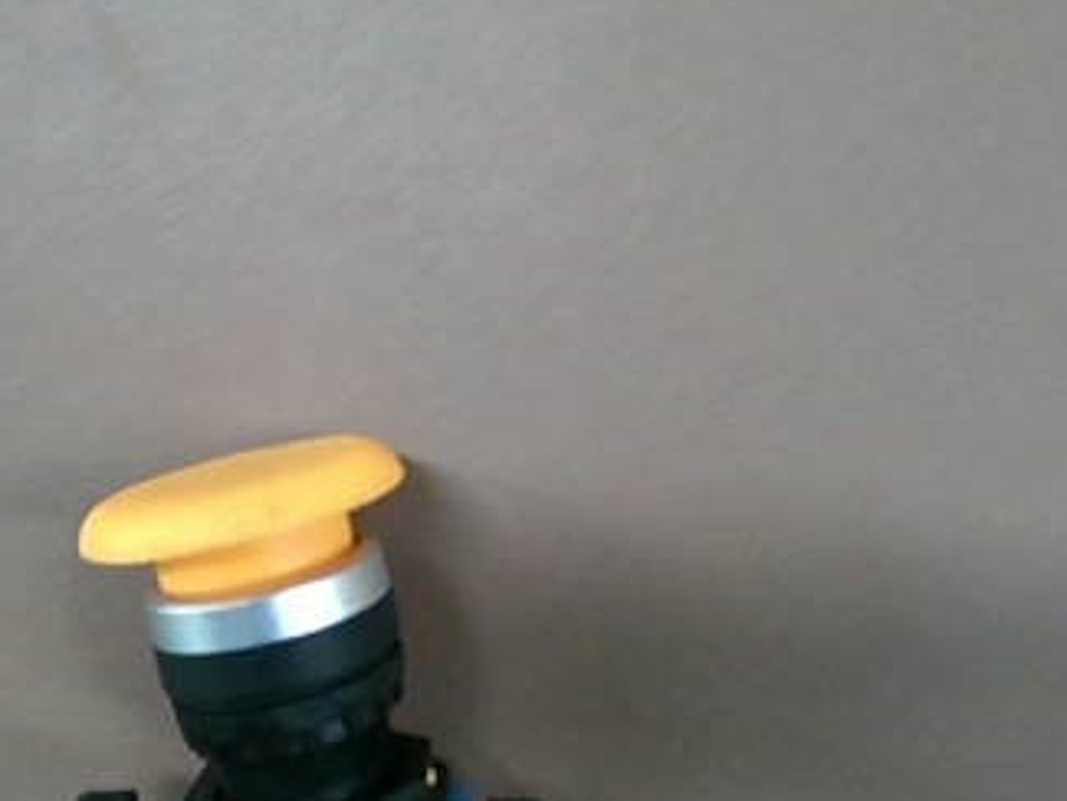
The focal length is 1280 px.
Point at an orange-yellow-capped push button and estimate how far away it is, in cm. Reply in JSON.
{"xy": [244, 523], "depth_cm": 14.0}
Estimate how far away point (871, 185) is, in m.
0.16
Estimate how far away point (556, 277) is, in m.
0.17
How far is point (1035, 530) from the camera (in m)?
0.16
